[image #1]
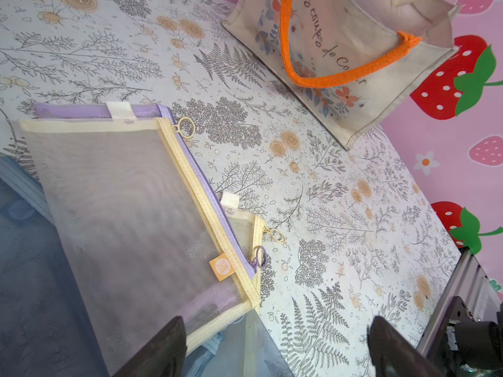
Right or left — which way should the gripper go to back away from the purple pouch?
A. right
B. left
A

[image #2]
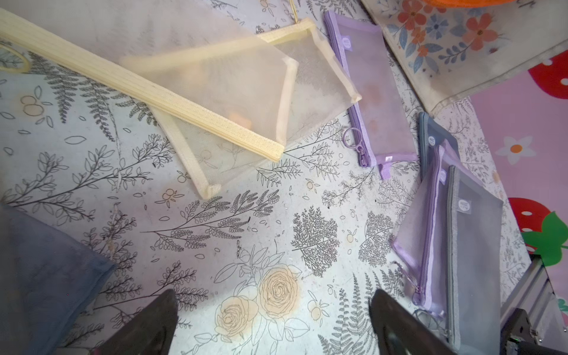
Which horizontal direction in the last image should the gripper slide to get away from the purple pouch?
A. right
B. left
B

